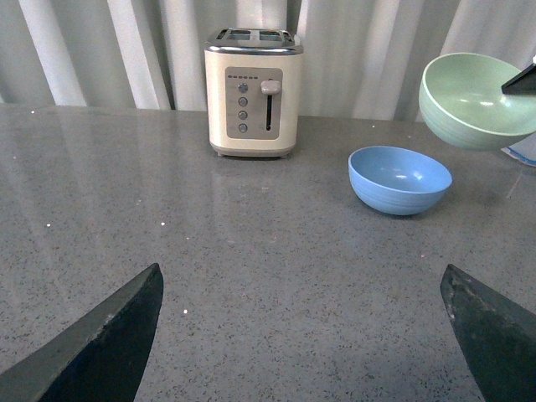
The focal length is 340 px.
Operator: How far ahead, along the approach direction, is the cream toaster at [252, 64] from the gripper fingers?
A) 444 mm
B) 253 mm
Robot: A) 444 mm
Operator: how far to strafe and how far to raise or lower to aim at the cream toaster
A) right by 30 mm, up by 5 mm
B) left by 30 mm, up by 5 mm
Robot: B) left by 30 mm, up by 5 mm
